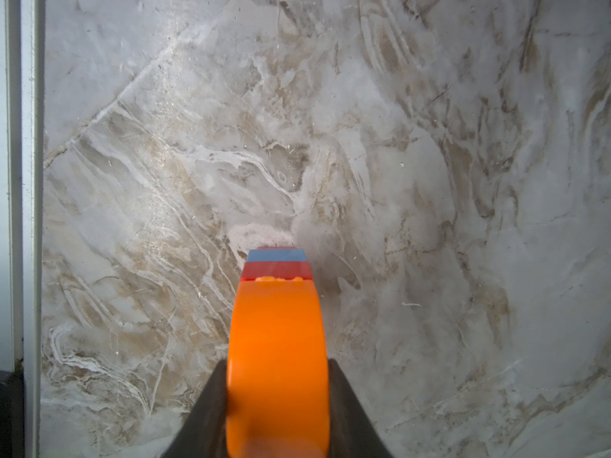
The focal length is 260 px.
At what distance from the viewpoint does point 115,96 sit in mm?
169

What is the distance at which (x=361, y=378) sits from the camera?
0.244 metres

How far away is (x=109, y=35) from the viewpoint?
16.0 cm

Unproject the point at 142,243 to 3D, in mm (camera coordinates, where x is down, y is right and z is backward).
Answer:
(11, -131, -193)

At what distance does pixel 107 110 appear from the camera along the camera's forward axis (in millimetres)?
170

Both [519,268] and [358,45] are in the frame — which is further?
[519,268]

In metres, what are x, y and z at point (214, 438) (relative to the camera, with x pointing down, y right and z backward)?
(0.053, -0.025, -0.068)

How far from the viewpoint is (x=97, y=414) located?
0.729 ft

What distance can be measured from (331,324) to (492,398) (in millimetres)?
173

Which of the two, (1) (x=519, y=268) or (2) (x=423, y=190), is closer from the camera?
(2) (x=423, y=190)

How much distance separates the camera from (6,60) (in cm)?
15.5

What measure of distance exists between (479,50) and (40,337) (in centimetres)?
40.5

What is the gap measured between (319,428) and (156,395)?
0.221 meters

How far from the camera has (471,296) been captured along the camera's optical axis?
0.237 metres

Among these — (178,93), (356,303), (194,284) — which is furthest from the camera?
(356,303)

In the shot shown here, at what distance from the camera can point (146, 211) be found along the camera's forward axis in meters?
0.188

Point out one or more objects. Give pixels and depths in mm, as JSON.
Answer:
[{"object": "orange rounded dome brick", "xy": [276, 336], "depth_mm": 84}]

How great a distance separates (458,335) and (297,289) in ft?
0.684
